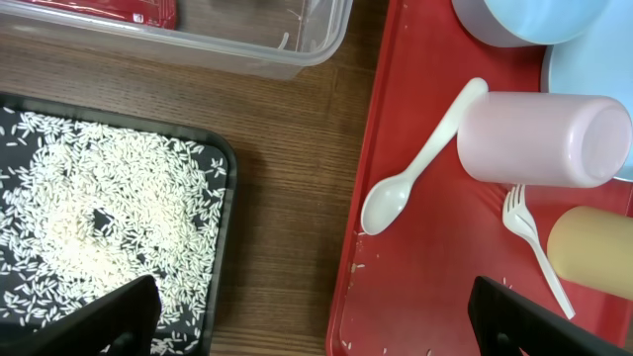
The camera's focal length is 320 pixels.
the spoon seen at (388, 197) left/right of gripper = right
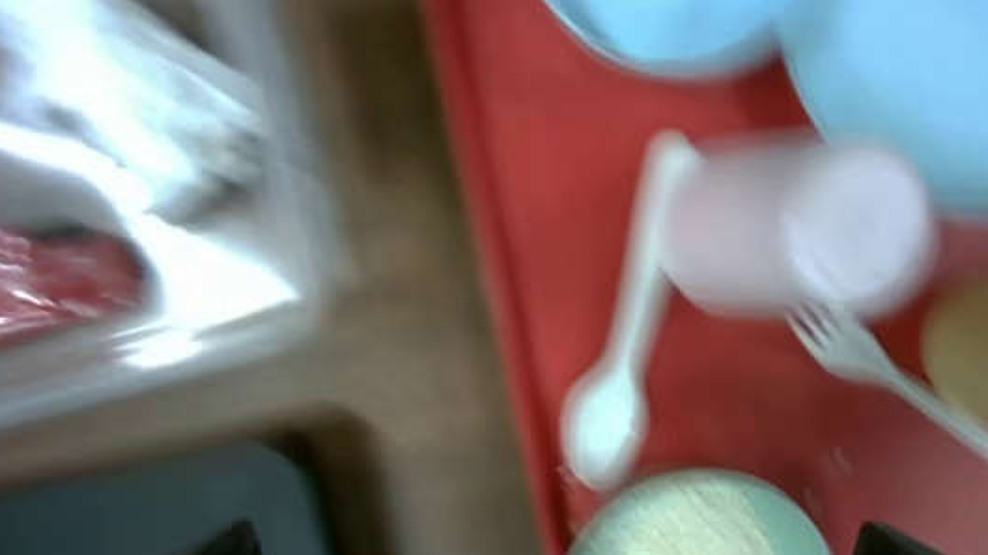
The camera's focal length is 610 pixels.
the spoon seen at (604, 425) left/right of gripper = right
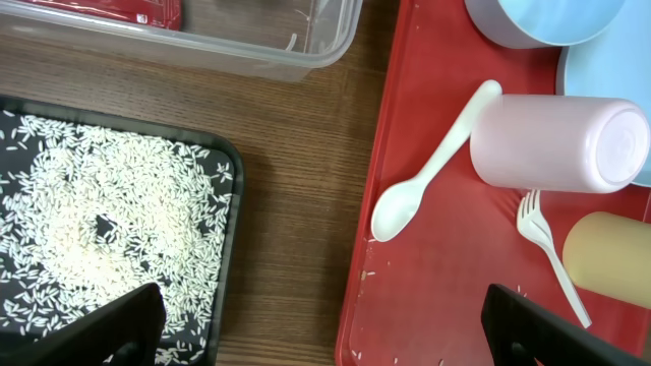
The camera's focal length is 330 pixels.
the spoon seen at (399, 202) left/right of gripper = right
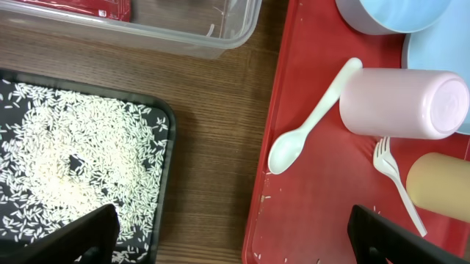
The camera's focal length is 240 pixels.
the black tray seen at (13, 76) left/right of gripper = left
